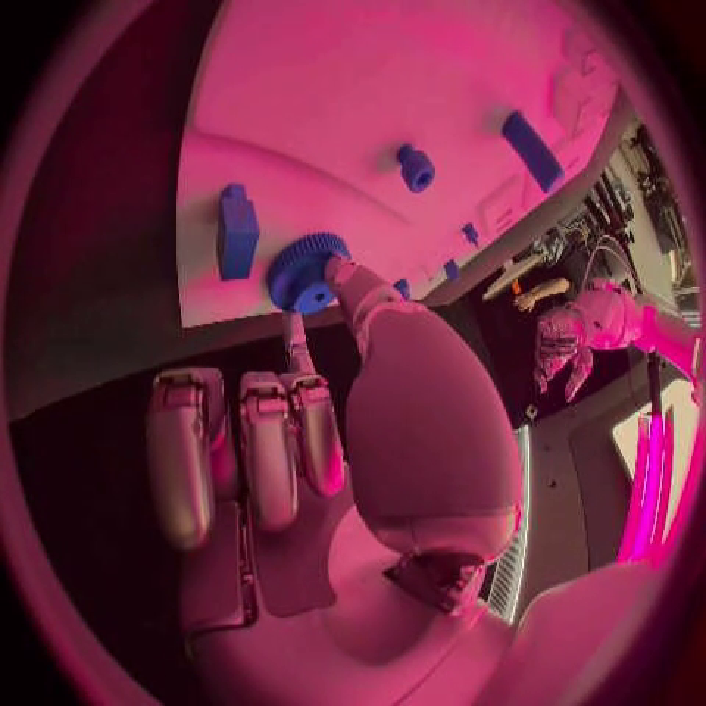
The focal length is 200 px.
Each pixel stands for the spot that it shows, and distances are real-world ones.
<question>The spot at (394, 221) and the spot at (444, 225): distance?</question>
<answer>0.072 metres</answer>
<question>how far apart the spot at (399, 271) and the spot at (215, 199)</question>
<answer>0.191 metres</answer>
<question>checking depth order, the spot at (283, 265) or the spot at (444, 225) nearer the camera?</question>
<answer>the spot at (283, 265)</answer>
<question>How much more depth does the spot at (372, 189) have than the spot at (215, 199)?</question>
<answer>0.021 metres</answer>
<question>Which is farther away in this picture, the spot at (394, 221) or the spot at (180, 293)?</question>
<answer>the spot at (394, 221)</answer>
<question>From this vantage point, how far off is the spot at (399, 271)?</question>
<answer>0.213 metres</answer>
